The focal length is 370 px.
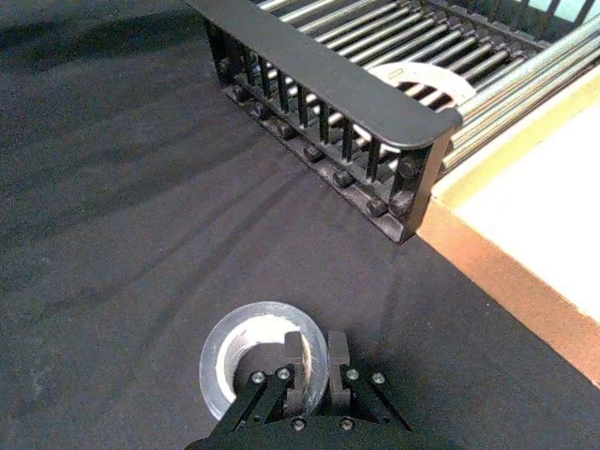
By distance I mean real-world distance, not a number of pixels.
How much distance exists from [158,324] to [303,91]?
0.17 m

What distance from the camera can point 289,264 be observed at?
0.22 metres

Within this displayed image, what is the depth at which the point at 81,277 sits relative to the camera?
227mm

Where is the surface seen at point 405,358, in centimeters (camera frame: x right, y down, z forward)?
(5.2, 6.4, 18.5)

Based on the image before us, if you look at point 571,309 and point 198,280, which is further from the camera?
point 198,280

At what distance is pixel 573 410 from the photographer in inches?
6.56

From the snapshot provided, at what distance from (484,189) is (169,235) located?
0.21 meters

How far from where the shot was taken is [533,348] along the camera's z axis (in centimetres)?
18.3

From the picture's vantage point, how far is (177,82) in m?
0.34

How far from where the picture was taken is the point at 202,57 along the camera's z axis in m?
0.36

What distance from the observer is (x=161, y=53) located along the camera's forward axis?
0.37 m

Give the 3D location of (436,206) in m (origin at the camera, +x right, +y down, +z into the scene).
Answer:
(0.074, -0.013, 0.203)

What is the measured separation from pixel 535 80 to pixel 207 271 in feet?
0.70

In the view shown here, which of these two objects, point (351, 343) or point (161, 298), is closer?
point (351, 343)

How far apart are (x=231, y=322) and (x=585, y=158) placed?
0.839 ft

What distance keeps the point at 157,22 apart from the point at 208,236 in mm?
316

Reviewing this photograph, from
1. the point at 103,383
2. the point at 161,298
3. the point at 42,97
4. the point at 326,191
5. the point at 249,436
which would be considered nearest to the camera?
the point at 249,436

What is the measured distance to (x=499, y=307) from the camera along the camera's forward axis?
0.644 ft

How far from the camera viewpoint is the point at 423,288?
0.21 metres

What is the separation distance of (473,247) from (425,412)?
3.41 inches

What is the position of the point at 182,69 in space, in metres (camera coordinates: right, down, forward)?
(-0.116, -0.155, 0.354)

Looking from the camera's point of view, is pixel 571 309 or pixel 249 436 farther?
pixel 571 309

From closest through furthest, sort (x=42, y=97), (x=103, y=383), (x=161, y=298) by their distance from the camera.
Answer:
(x=103, y=383) < (x=161, y=298) < (x=42, y=97)
